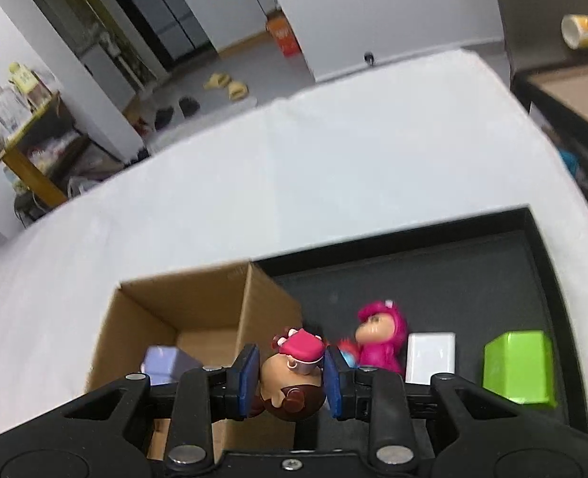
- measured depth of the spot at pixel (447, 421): 3 in.
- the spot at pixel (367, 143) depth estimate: 16 in.
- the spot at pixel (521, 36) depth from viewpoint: 17 in.
